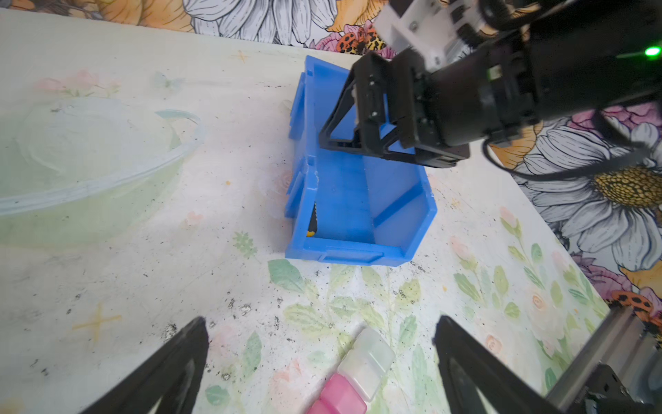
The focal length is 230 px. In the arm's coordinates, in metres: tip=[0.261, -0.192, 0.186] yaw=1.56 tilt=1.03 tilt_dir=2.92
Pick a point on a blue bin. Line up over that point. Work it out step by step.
Blue bin: at (369, 196)
Where the gripper would land: (269, 341)
Offset right in the picture ≈ 0.135 m
Offset up in the picture ≈ 0.189 m
Picture right, in the arm's axes = (cos(yaw), sin(yaw)) = (cos(1.56), sin(1.56)) = (0.011, 1.000)
Picture up, in the arm's axes = (-sin(yaw), cos(yaw)) = (-1.000, 0.011)
Move = offset right * picture right + offset up * picture up = 0.135 * (0.011, 1.000) + 0.189 * (-1.000, 0.011) = (-0.188, 0.137) m
Target = tip + move = (0.261, -0.192) + (-0.188, 0.137) = (0.073, -0.055) m
Distance to move = sqrt((-0.188)^2 + 0.137^2) = 0.233 m
Already lined up (within 0.02 m)? 0.233 >= 0.02, so no
